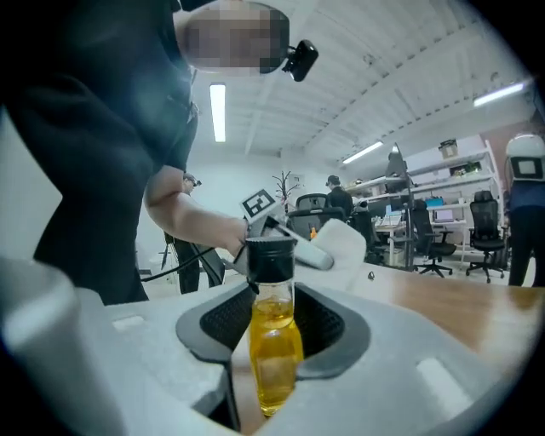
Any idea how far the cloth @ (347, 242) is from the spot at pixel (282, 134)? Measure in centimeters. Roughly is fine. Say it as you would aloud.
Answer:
Three hundred fourteen centimetres.
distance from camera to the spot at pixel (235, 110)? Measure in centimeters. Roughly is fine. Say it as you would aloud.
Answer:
One hundred seventy-eight centimetres.
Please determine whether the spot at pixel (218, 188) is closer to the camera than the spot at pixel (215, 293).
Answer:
No.
